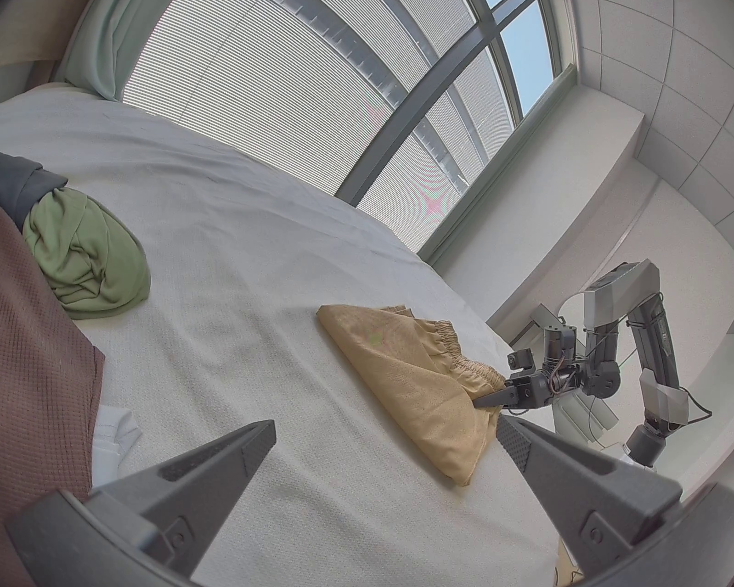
Prompt: Does the camera see the surface at (x=406, y=185) at a greater distance than the surface at (x=289, y=419)?
Response: yep

Prompt: Distance of the surface at (x=274, y=319) from the lens?
Response: 24.0 cm

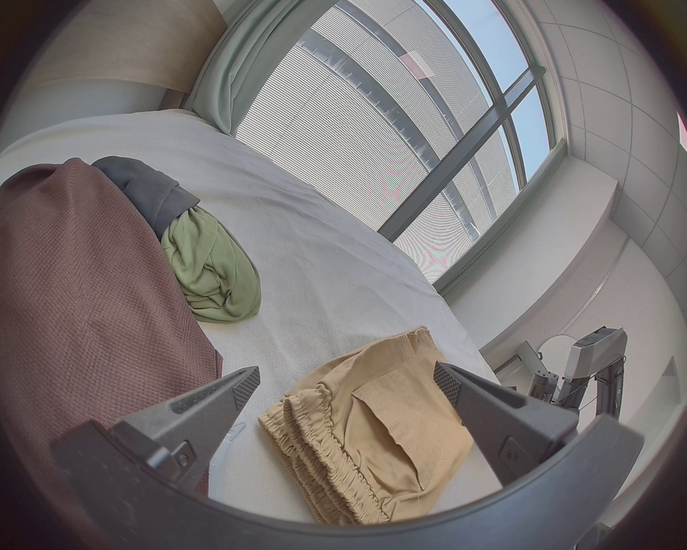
Prompt: Does the camera see the surface at (x=407, y=149) at a greater distance than the surface at (x=322, y=298)?
Response: yep

Prompt: Distance of the surface at (x=222, y=220) from the lens?
Response: 25.4 cm

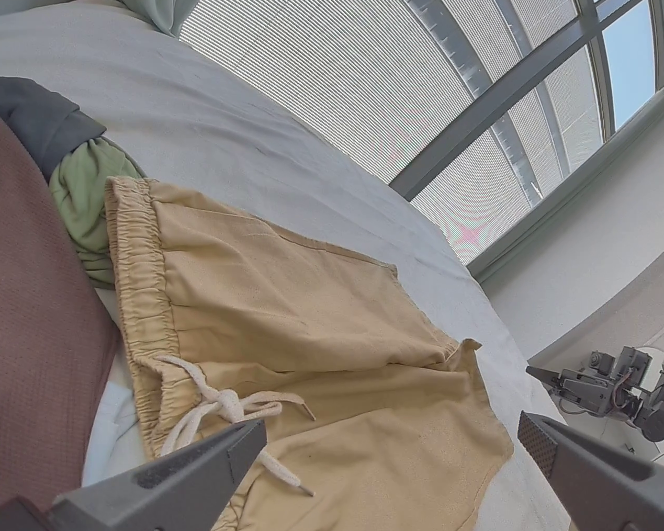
Prompt: Does the camera see the surface at (x=212, y=333) at a greater distance than the surface at (x=246, y=444)?
Response: yep

Prompt: Distance of the surface at (x=181, y=201) from the lens?
Response: 21.3 cm

